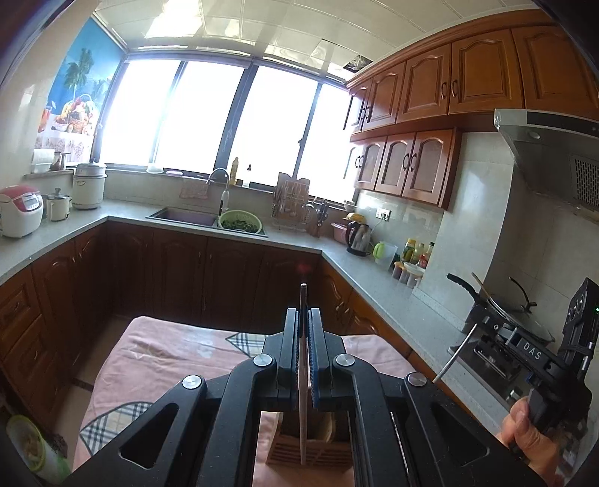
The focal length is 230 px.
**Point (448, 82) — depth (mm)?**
Roughly 747 millimetres

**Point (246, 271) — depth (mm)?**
Roughly 1453 millimetres

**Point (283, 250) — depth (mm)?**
Roughly 1471 millimetres

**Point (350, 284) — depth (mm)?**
Roughly 1132 millimetres

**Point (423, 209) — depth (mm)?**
Roughly 1453 millimetres

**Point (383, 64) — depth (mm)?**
Roughly 1177 millimetres

